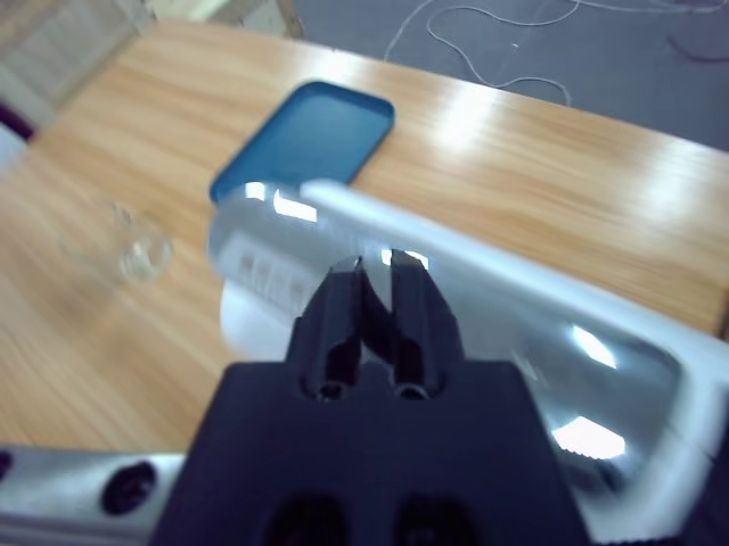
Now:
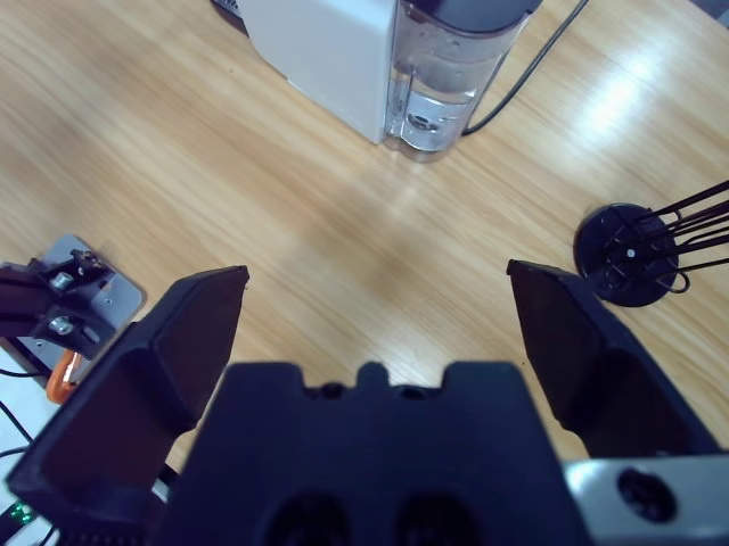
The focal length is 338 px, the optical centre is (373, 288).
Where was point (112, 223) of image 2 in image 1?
out of view
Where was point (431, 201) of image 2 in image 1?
out of view
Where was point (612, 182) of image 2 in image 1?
out of view
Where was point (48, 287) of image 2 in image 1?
out of view
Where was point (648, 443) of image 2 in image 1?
on the gripper
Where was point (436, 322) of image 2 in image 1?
out of view
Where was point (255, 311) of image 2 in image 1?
out of view
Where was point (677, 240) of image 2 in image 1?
out of view
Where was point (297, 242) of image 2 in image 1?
out of view
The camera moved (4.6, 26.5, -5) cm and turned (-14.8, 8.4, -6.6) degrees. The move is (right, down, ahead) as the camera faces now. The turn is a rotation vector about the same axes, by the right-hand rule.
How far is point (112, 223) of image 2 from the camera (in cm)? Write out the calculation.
In image 1: out of view, so can't triangulate
Estimated depth ≈ 34.9 cm
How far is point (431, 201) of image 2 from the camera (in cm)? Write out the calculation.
In image 1: out of view, so can't triangulate
Estimated depth ≈ 36.3 cm
